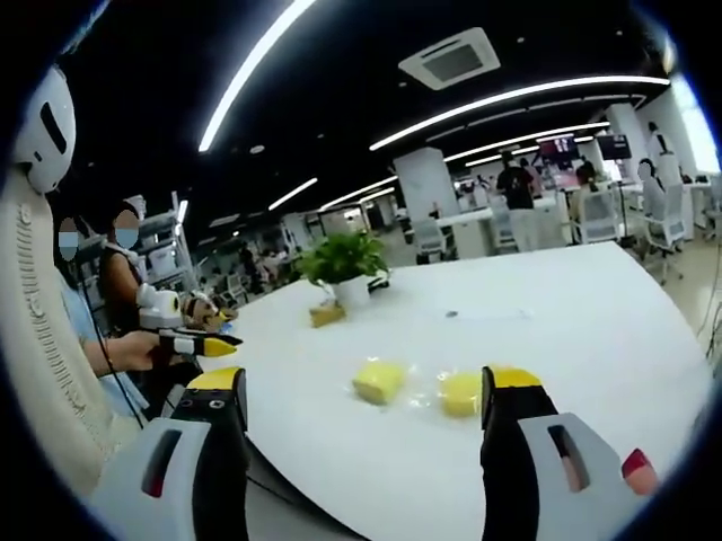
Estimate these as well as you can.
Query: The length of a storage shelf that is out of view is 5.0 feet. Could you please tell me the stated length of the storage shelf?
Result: 5.0 feet
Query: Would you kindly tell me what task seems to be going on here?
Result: A gripper seems to be getting ready to pick up a wrapped item from the table.
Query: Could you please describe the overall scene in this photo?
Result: A wide-angle view shows a bright tabletop in a busy open-plan office with a dark ceiling and long strip lights. Two yellow items in clear wrapping and a potted plant sit on the table, with gripper jaws in the foreground. Several people are around the room, including some standing at the left beside what looks like robotic equipment.
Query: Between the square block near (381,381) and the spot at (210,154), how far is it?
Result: Roughly 3.67 m in a straight line.
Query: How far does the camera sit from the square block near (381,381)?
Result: The camera is 0.41 m from the square block near (381,381).
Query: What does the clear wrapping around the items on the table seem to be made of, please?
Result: Thin, clear plastic
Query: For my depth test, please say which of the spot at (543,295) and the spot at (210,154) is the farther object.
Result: Probably the spot at (210,154).
